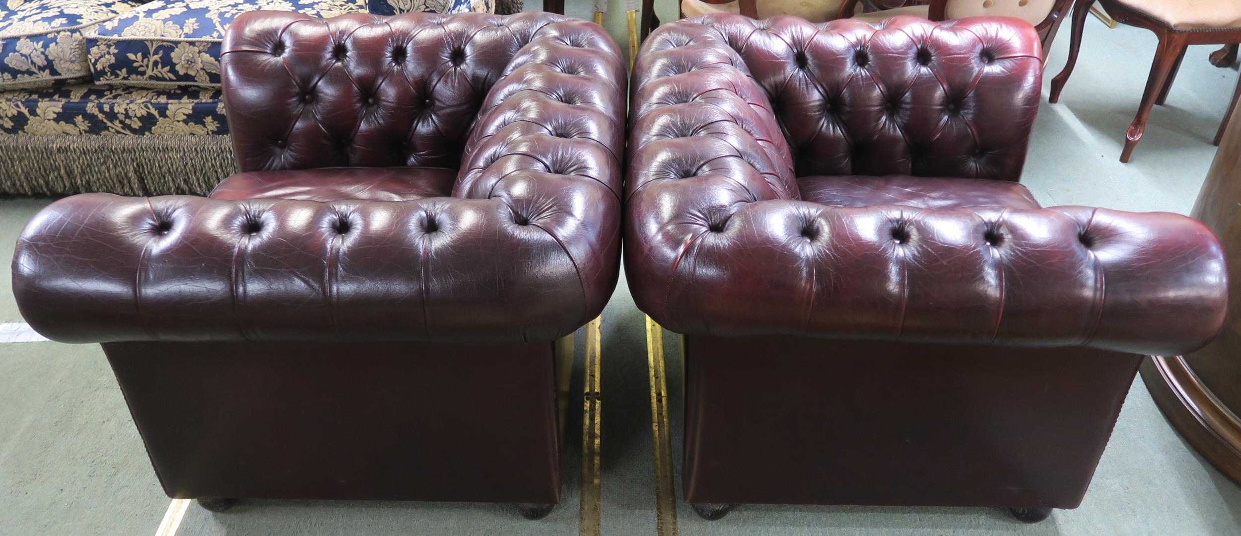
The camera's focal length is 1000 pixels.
Whats the length of the leather chair base panel @ (345, 421)
Answer:
2 feet
What distance separates the rolled leather arm @ (366, 251) from the camera?
Answer:
4 feet
Tell me how long the rolled leather arm @ (366, 251) is, end to end.
Answer:
3 feet
Which would the camera see as farther away: the carved cabriole leg @ (1153, 87) or the leather chair base panel @ (345, 421)?
Answer:
The carved cabriole leg
